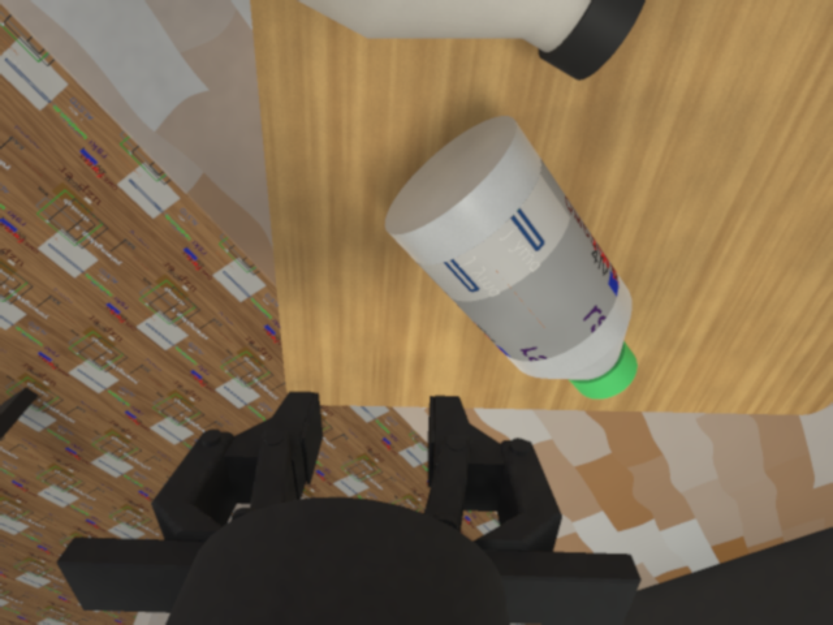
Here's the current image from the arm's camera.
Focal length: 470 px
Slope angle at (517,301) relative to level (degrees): 10
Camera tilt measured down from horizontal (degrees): 56
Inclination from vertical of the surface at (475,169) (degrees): 0
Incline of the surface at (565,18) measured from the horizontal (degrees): 22
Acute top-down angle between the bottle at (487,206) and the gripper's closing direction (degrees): 49
